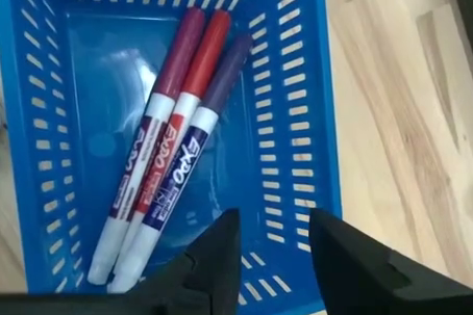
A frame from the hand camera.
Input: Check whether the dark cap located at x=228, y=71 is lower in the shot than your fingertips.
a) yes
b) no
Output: b
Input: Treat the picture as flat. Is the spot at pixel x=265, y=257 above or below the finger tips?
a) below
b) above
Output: a
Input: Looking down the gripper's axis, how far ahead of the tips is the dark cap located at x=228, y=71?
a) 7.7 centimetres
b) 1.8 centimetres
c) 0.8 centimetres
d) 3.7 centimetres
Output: a
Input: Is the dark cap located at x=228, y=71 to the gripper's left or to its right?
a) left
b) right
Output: a
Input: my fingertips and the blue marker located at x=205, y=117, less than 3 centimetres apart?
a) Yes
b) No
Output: b
